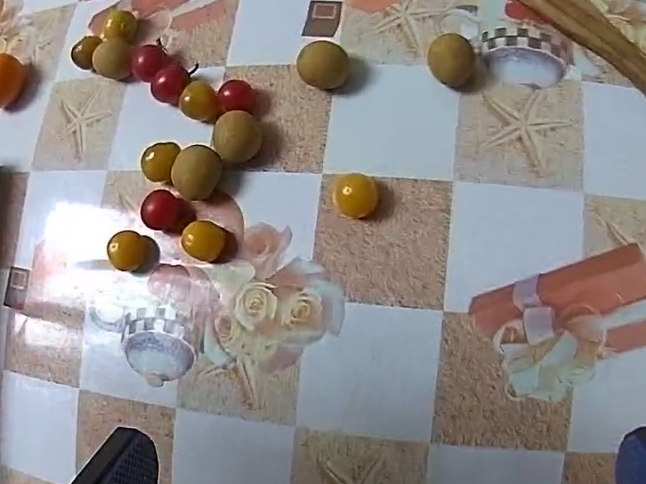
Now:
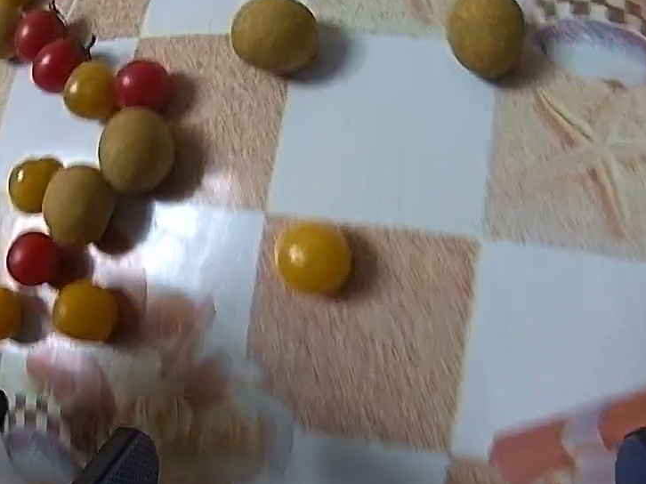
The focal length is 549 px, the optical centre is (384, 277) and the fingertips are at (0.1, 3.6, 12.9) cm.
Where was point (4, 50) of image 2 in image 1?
[121, 72]
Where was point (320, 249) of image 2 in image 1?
[360, 189]
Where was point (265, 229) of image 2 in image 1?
[322, 183]
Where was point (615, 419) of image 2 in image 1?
[547, 287]
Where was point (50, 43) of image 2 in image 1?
[163, 67]
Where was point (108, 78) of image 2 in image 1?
[211, 92]
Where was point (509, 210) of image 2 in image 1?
[469, 164]
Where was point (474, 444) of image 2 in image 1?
[459, 306]
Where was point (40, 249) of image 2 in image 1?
[167, 202]
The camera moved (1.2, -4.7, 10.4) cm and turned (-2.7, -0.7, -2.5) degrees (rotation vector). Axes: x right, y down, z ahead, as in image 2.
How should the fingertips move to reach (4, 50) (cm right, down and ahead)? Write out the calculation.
Match in image 1: (121, 72)
Lens distortion: too large to triangulate
Depth by eye ≈ 17.6 cm
Right of the camera ≈ -16.0 cm
Down from the camera ≈ -9.6 cm
From the fingertips = (right, down, depth) − fingertips = (-16.0, -9.6, 17.6) − (0.1, 3.6, 12.9) = (-16.1, -13.2, 4.7) cm
Between the fingers? no
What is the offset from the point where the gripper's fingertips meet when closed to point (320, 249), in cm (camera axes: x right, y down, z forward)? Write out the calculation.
Match in image 1: (360, 189)
Lens distortion: small
With the camera's turn undone = (360, 189) rotated by (2.7, 0.7, 2.5) degrees = (371, 161)
Shift in y = 161 − 249 = -88 px
Pixels from centre = 161 − 277 = -116 px
Depth = (focal length × move down − pixels from centre × move ahead) ÷ shift = (549 × (-4.7) − (-116) × 10.4) ÷ (-88) = (-2580.3 − (-1206.4)) ÷ (-88) = -1373.9 ÷ (-88) = 15.6 cm
Right of the camera = (x − centre x) × depth ÷ focal length = (320 − 384) × 15.6 ÷ 549 = -1.8 cm
Down from the camera = (y − centre y) × depth ÷ focal length = (249 − 277) × 15.6 ÷ 549 = -0.8 cm
From the fingertips = (right, down, depth) − fingertips = (-1.8, -0.8, 15.6) − (0.1, 3.6, 12.9) = (-1.9, -4.4, 2.7) cm
Between the fingers? no
